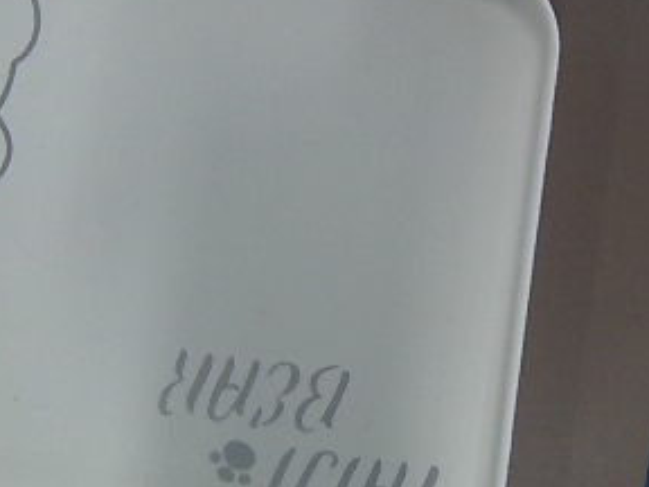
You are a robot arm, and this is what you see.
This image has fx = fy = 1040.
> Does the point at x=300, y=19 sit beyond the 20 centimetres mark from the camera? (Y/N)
Y
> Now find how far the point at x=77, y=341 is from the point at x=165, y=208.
The point at x=77, y=341 lies at a distance from the point at x=165, y=208 of about 5.6 centimetres.
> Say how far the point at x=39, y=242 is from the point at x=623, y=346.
The Euclidean distance from the point at x=39, y=242 to the point at x=623, y=346 measures 20.8 centimetres.
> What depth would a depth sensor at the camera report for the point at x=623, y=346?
The distance between the lens and the point at x=623, y=346 is 35.4 centimetres.
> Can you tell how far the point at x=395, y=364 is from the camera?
By my estimate, the point at x=395, y=364 is 36.8 centimetres from the camera.
